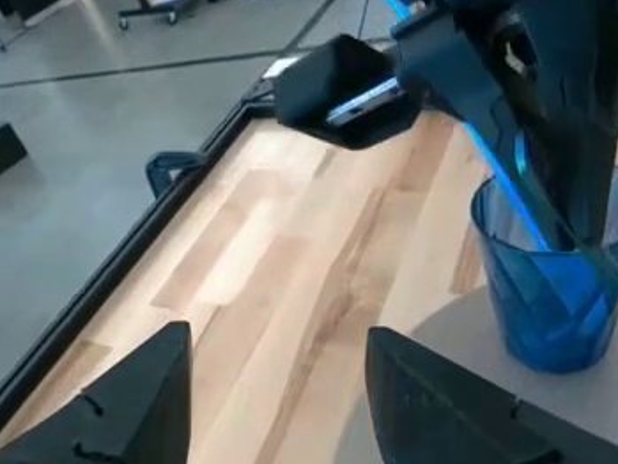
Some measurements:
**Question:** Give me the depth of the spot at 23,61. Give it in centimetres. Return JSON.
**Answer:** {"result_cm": 467.5}

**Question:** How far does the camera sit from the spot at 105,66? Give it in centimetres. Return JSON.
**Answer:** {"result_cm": 398.7}

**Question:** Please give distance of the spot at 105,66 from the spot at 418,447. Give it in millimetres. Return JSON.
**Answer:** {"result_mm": 4349}

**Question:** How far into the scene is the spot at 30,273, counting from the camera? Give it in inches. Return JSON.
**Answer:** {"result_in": 86.2}

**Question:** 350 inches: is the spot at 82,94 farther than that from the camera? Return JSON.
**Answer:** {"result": false}

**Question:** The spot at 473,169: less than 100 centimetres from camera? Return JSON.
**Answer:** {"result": true}

